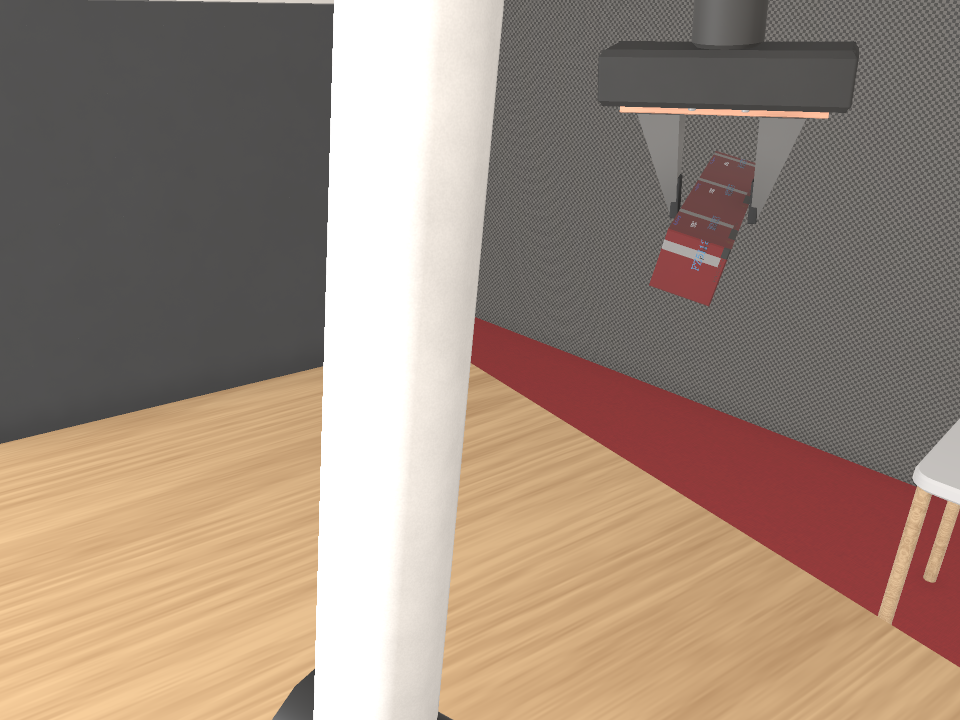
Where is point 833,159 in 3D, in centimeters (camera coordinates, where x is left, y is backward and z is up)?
(-97.0, -232.8, 55.0)

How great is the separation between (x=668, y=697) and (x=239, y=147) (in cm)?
61.8

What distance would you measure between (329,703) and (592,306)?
9.043ft

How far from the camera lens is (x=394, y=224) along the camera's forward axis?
270 mm

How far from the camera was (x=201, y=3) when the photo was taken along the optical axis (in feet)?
2.481

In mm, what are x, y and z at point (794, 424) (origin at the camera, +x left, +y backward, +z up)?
(-975, -2632, -200)

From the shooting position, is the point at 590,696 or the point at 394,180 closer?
the point at 394,180

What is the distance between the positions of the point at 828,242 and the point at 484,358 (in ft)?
4.071

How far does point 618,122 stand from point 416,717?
8.602ft

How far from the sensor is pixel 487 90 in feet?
0.886

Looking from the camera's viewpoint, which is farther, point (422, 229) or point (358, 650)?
point (358, 650)

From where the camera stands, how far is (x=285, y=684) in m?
0.542

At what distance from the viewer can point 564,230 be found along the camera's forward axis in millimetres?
3032

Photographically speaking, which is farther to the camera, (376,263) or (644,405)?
(644,405)

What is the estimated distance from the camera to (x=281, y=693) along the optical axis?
535mm

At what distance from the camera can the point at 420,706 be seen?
1.135ft

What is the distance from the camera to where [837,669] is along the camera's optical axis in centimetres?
57.4

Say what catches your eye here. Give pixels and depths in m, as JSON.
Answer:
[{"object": "box", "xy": [705, 230], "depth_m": 0.528}]
